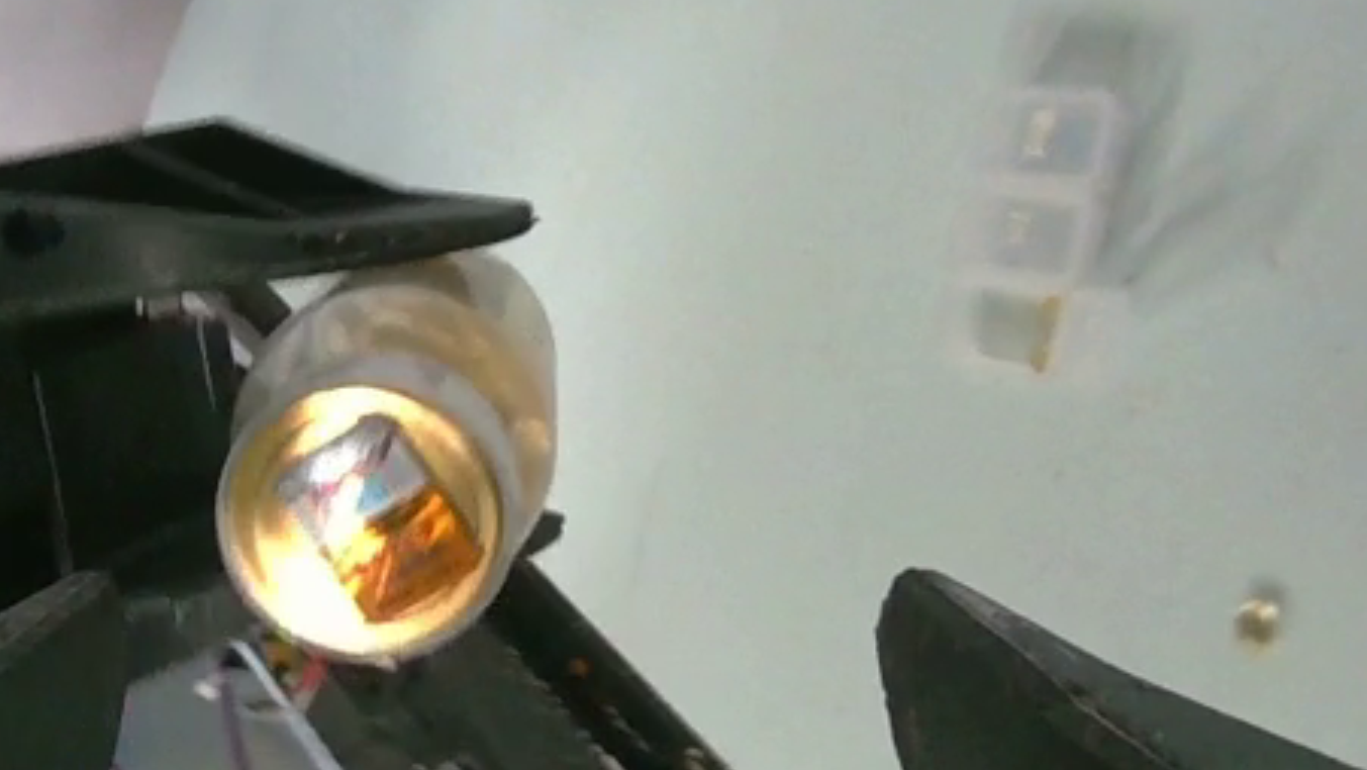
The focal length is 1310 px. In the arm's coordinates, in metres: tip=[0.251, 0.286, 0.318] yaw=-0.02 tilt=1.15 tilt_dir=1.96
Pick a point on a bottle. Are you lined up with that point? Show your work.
Bottle: at (395, 444)
Spot straight below the gripper: (1212, 584)
Offset right in the picture ≈ -0.021 m
Offset up in the picture ≈ 0.019 m
Picture right, in the arm's axes = (cos(yaw), sin(yaw)) = (cos(-0.02), sin(-0.02)) = (1.000, -0.020)
Picture up, in the arm's axes = (-sin(yaw), cos(yaw)) = (0.020, 1.000)
Move = offset right · picture right + offset up · picture up = -0.021 · (1.000, -0.020) + 0.019 · (0.020, 1.000) = (-0.021, 0.019) m
New position = tip + move = (0.251, 0.286) + (-0.021, 0.019) = (0.230, 0.305) m
Length of the move = √((-0.021)² + 0.019²) = 0.028 m
Lined up (within 0.02 m)? 0.028 ≥ 0.02, so no
